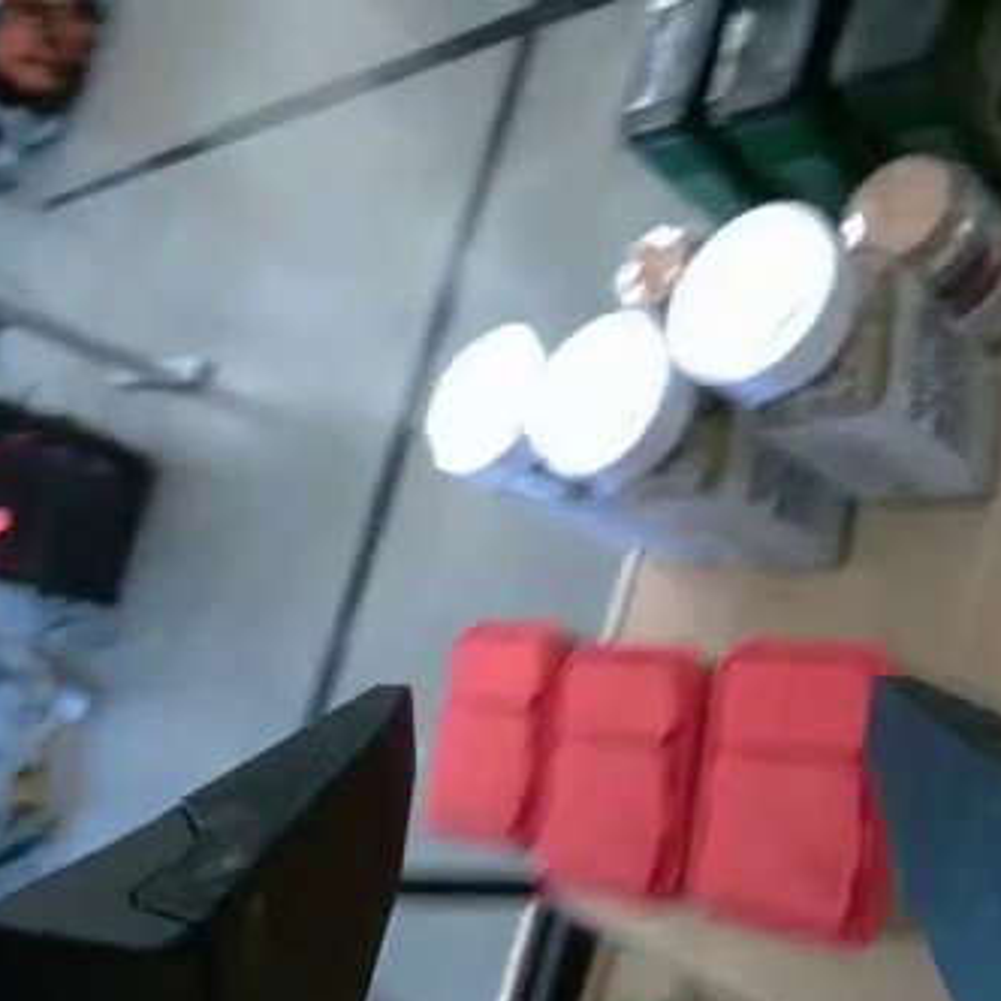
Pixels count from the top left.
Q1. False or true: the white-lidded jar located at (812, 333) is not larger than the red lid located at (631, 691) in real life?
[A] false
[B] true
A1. [A] false

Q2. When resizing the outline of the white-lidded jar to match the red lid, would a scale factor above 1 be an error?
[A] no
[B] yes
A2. [B] yes

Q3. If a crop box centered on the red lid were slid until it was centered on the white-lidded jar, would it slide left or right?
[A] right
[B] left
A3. [A] right

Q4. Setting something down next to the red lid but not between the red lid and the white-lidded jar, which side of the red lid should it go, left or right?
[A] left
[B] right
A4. [A] left

